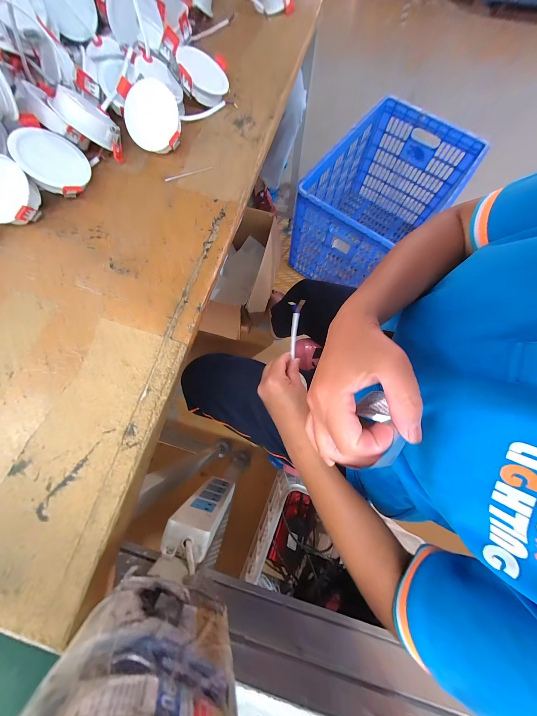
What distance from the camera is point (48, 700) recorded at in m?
0.120

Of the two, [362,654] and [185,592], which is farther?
[362,654]

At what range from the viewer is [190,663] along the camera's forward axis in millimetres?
148

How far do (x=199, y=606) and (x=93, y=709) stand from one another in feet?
0.293

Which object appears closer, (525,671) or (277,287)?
(525,671)

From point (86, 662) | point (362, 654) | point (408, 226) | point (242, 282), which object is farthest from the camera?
point (408, 226)

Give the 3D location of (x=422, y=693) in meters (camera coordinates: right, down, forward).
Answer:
(0.154, 0.336, 0.226)

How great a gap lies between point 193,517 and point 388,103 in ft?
5.205

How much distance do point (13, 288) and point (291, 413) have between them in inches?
14.36

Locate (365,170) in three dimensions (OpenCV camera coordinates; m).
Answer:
(0.517, -0.995, 1.198)

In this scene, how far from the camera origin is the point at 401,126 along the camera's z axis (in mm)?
993

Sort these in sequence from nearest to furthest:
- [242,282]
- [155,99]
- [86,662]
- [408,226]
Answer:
[86,662], [155,99], [242,282], [408,226]

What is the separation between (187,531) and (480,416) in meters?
0.321

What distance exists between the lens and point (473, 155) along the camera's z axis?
91.8 centimetres

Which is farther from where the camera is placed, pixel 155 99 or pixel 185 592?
pixel 155 99

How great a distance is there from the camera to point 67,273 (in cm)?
27.0

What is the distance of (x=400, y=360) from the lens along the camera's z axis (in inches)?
5.99

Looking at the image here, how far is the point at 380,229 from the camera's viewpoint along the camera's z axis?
49.18 inches

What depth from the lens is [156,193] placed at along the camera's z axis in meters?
0.308

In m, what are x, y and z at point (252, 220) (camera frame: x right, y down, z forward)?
(-0.065, -0.575, 0.945)

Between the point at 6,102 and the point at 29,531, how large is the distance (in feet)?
1.422

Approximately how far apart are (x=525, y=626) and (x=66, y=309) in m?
0.467

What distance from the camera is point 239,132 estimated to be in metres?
0.334
